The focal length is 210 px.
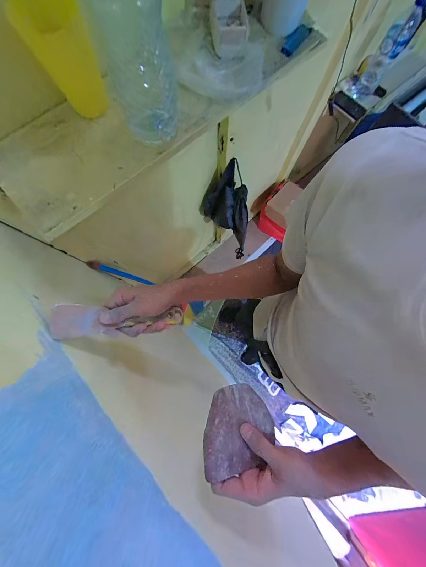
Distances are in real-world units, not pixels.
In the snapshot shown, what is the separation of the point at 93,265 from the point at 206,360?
103.8cm

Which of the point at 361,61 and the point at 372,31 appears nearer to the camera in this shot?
the point at 372,31

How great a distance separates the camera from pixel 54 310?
292mm

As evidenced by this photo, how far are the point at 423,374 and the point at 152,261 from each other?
49.85 inches

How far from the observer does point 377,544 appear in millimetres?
1098

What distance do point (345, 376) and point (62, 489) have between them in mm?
273

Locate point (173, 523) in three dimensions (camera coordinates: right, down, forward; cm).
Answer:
(-4.2, 25.4, 22.5)

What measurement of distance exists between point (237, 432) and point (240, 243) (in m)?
1.13

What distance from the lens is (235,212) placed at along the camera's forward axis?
1.00 m

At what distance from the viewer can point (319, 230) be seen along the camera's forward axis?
213mm

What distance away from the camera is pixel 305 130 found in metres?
1.09

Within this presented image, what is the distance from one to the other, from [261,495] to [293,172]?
5.281ft

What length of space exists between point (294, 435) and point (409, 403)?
5.104 ft

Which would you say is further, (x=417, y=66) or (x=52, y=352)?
(x=417, y=66)

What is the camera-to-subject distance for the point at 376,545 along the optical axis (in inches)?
43.27

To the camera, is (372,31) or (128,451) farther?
(372,31)

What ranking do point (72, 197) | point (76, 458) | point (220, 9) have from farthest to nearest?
1. point (220, 9)
2. point (72, 197)
3. point (76, 458)

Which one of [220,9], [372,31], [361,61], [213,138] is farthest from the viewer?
[361,61]

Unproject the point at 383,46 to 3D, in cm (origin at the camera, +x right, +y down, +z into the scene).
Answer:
(69.4, -96.7, 85.2)

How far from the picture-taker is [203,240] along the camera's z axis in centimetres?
137.7

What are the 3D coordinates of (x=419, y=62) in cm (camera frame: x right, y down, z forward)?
(102.7, -110.3, 104.2)

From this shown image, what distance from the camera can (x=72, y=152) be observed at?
0.35m

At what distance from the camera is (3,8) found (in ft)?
0.79
